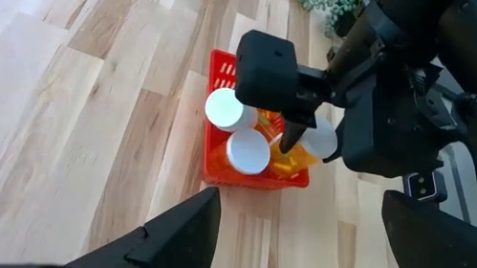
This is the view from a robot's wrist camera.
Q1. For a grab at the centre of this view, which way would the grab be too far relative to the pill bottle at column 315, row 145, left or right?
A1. Left.

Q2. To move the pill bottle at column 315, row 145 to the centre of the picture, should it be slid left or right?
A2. Left.

